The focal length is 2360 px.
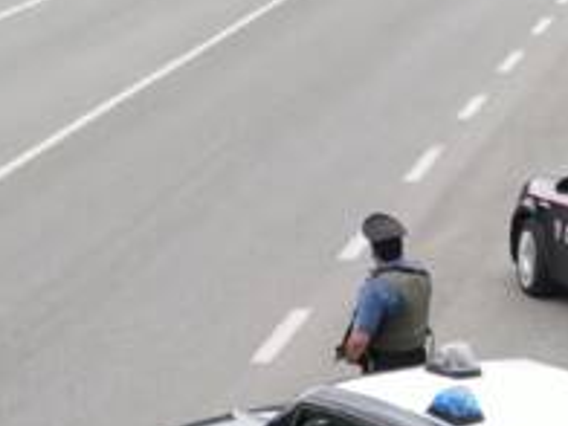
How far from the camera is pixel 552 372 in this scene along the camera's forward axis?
32.8 feet

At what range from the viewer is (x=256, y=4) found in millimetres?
32117

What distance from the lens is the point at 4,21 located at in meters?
31.1

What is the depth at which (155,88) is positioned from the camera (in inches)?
1013

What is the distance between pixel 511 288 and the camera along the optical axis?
17.4 m

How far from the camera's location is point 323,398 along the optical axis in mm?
9770
